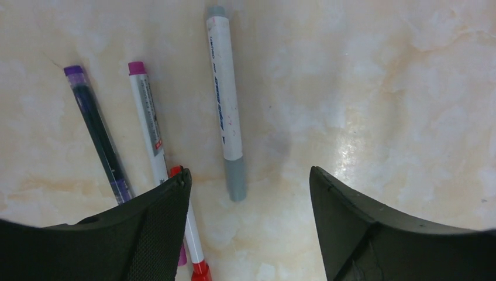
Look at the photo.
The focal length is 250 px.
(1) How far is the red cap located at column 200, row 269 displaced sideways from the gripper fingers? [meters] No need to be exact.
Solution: Left 0.04 meters
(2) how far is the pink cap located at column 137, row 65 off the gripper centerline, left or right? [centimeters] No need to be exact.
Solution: Left 7 centimeters
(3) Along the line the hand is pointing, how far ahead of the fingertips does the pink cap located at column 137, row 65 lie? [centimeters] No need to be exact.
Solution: 5 centimeters
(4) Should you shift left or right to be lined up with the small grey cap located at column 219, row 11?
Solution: Left
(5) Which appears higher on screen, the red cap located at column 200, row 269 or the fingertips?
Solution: The fingertips
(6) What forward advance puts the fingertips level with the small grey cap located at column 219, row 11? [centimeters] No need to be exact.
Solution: 8 centimeters
